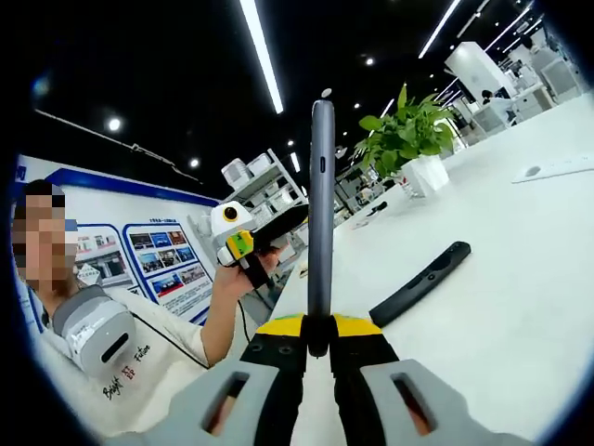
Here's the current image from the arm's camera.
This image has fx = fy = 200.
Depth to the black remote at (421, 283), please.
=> 195 millimetres
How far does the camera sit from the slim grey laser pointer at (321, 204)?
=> 99 millimetres
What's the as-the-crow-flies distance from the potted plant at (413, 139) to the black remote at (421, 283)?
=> 419 millimetres
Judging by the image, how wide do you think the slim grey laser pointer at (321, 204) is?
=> 12 millimetres
